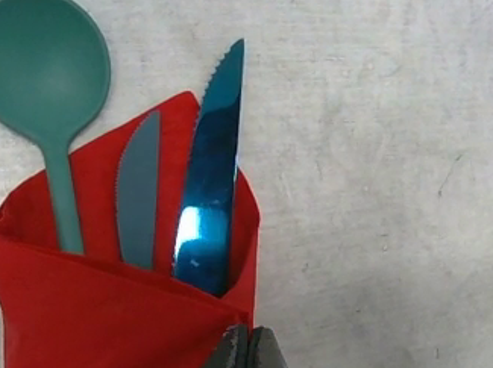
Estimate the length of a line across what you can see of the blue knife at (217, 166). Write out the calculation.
Real size ~ 1.7 cm
Endpoints: (189, 164), (238, 168)
Apparent size = sqrt((238 - 189)**2 + (168 - 164)**2) = 49 px
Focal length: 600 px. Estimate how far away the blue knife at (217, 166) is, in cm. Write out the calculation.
Distance = focal length * real size / apparent size = 600 * 1.7 / 49 = 20.8 cm
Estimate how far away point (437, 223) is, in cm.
25.5
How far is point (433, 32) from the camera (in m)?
0.25
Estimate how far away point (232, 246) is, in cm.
21.6
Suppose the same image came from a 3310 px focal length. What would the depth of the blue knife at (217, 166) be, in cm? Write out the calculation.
Distance = focal length * real size / apparent size = 3310 * 1.7 / 49 = 114.8 cm
